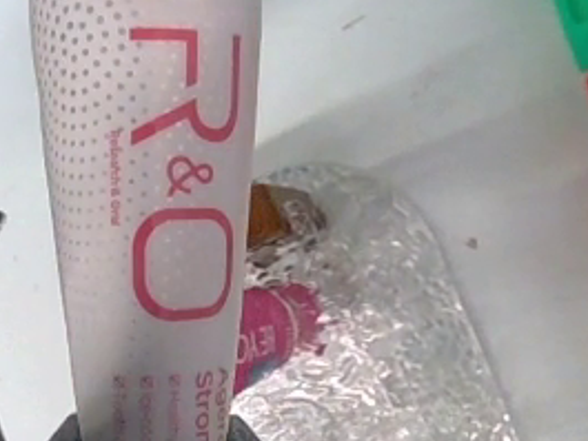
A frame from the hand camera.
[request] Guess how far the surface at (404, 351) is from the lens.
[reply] The surface at (404, 351) sits about 14.8 in away.
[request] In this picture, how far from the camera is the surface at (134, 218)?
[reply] The camera is 4.1 in from the surface at (134, 218).
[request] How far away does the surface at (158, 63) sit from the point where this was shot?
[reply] Approximately 4.1 in.
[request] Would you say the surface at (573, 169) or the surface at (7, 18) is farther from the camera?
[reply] The surface at (7, 18) is the farther one.
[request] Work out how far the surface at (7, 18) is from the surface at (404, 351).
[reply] Around 9.7 in, point to point.
